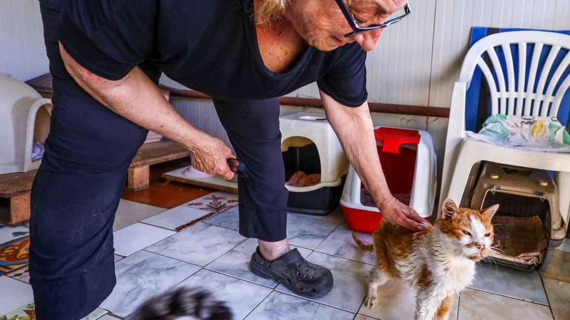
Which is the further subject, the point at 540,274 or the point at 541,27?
the point at 541,27

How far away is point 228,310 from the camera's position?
123 cm

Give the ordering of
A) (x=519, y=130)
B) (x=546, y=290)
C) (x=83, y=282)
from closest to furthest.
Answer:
(x=83, y=282) < (x=546, y=290) < (x=519, y=130)

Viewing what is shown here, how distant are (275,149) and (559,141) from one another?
1.17m

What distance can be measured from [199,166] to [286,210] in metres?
0.44

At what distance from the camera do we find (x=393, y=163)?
6.75 ft

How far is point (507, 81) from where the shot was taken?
1.86 meters

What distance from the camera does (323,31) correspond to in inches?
28.3

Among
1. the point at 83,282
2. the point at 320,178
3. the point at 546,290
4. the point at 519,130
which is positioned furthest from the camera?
the point at 320,178

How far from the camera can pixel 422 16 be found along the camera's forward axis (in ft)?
6.46

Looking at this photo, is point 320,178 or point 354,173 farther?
point 320,178

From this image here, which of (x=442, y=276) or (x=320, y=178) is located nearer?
(x=442, y=276)

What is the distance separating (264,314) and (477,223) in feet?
2.18

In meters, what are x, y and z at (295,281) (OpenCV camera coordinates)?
(0.03, 0.41, 1.34)

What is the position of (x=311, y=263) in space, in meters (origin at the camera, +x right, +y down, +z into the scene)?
(0.09, 0.37, 1.41)

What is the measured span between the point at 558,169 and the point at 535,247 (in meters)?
0.33

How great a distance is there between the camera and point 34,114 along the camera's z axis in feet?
6.22

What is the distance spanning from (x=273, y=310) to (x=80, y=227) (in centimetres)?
62

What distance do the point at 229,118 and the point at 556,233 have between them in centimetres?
121

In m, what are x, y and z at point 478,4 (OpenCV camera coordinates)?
(0.90, -0.72, 1.84)

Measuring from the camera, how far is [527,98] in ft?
5.84

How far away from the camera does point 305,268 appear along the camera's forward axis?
136 cm

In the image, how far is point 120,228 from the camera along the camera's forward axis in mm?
1814
